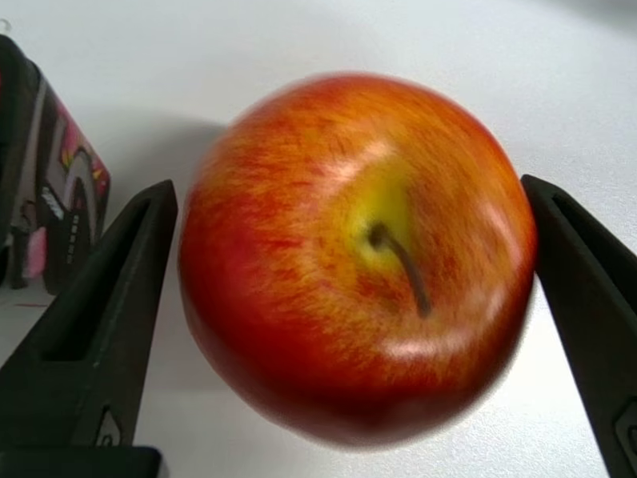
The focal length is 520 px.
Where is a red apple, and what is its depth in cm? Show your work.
Pixel: (354, 262)
Edges: (311, 439), (401, 81)
Apparent size = √((401 - 311)² + (439 - 81)²) = 369 px
Physical size ≈ 7.1 cm
Depth = focal length × physical size / apparent size = 520 × 7.1 / 369 = 10.0 cm
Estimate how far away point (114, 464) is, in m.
0.057
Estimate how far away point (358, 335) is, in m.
0.088
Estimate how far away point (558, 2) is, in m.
0.199
